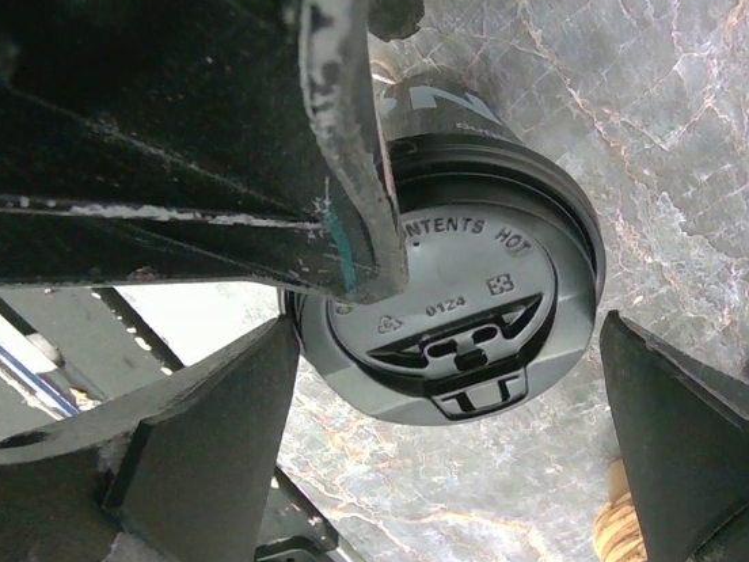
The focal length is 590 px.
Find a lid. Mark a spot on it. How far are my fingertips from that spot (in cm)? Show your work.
Where the fingertips would meet: at (448, 328), depth ≈ 15.0 cm
Lid: at (452, 296), depth ≈ 15.0 cm
Ahead = object depth − fingertip depth = 15.0 − 15.0 = 0.0 cm
Right of the fingertips ≈ 0.1 cm
Down from the fingertips ≈ -0.8 cm
Total distance = √(ahead² + right² + down²) = √(0.0² + 0.1² + (-0.8)²) = 0.8 cm
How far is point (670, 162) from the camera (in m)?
0.254
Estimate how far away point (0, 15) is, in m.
0.050
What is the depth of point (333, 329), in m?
0.150
